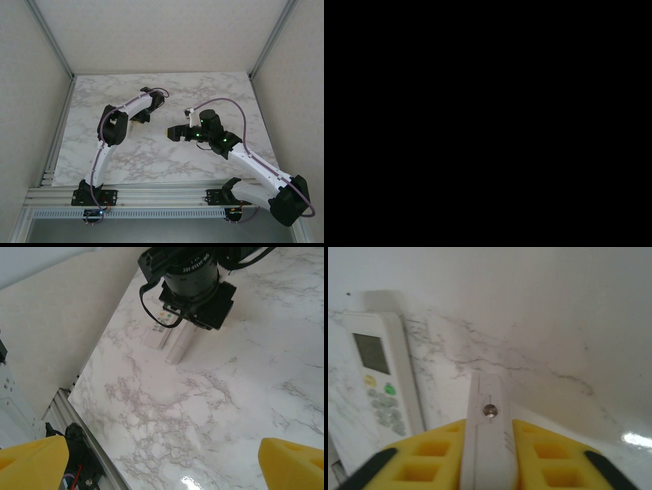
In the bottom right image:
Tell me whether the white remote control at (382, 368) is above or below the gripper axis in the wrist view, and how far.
up 4 mm
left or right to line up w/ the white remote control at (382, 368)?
left
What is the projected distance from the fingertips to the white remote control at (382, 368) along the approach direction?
50 mm
